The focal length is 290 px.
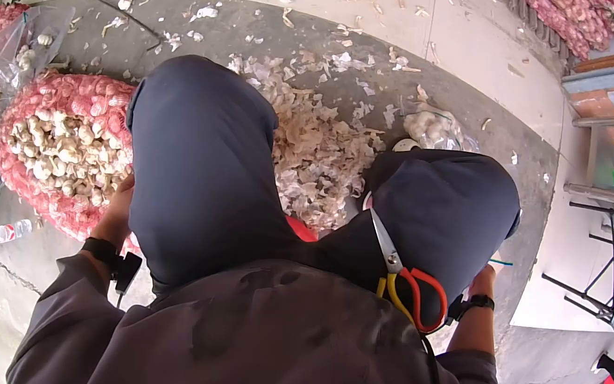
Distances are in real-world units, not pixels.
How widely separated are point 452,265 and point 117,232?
503 millimetres

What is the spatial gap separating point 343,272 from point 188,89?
1.060ft

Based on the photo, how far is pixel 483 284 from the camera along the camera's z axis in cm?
52.6

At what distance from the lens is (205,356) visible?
15.7 cm

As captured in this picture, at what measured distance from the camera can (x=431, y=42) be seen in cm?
81.9

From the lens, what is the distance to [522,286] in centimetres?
96.2

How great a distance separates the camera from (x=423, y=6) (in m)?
0.80

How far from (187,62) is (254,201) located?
0.20m

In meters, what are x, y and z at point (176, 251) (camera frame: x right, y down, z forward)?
(-0.162, 0.073, 0.327)

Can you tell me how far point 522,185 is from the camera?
0.91 metres

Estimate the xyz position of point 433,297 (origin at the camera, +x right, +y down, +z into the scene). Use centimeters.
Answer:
(17.5, 13.9, 34.6)

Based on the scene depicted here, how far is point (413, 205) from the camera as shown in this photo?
1.264ft

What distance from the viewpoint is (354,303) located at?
25.7cm

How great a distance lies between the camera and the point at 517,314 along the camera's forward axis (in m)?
0.98

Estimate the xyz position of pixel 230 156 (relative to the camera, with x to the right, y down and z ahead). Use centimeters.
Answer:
(-9.0, -4.3, 33.2)

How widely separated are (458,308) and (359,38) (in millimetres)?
790

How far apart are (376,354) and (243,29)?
0.88 metres

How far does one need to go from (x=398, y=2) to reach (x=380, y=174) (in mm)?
621
